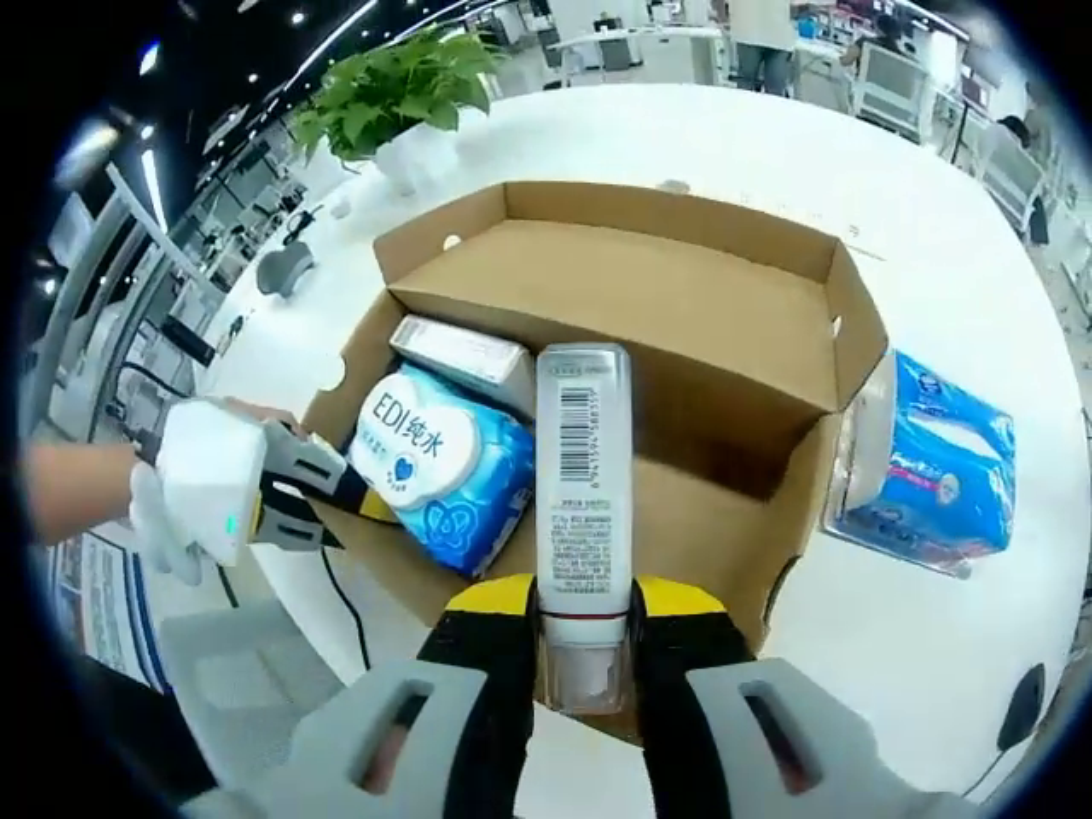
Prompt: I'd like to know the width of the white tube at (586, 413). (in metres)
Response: The white tube at (586, 413): about 0.026m.

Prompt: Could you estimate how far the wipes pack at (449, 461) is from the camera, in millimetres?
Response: Maybe 189mm.

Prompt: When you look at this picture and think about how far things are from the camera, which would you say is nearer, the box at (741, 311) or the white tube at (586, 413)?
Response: The white tube is closer.

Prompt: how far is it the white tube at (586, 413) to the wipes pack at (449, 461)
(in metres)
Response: Roughly 0.117m.

